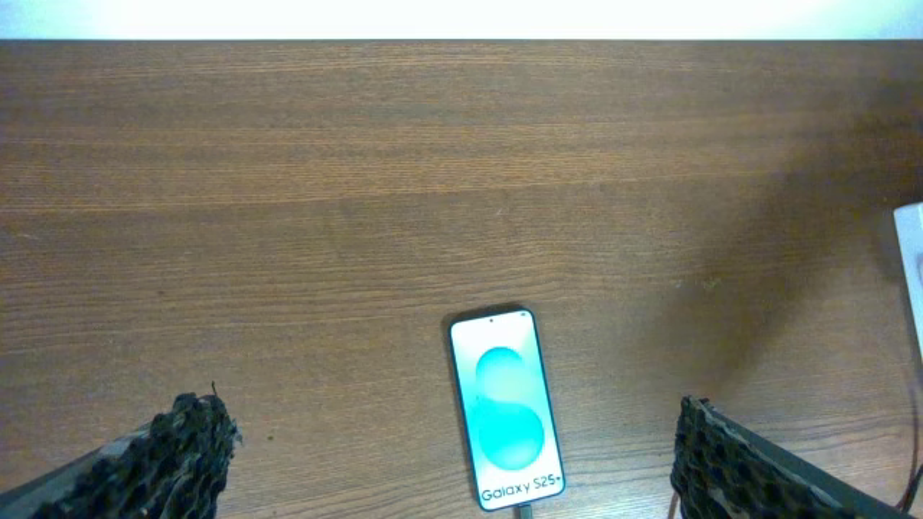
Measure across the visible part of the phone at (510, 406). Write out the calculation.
Physical size: about 7.3 cm
Endpoints: (465, 415), (549, 399)
Size in pixels = sqrt((549 - 465)^2 + (415 - 399)^2) = 86 px
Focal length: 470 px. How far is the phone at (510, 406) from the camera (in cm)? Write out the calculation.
Distance from the camera = focal length * physical size / size in pixels = 470 * 7.3 / 86 = 39.9 cm
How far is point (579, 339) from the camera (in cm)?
42.2
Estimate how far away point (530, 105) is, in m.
0.446
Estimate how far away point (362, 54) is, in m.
0.427
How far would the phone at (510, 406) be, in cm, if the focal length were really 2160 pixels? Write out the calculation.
Distance from the camera = focal length * physical size / size in pixels = 2160 * 7.3 / 86 = 183.3 cm
